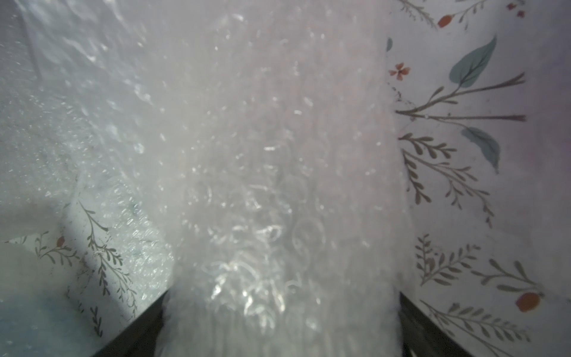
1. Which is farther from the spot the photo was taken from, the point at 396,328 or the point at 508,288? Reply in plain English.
That's the point at 508,288.
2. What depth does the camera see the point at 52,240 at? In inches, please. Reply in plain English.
Somewhere near 7.4in.
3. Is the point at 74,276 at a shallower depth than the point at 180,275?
No
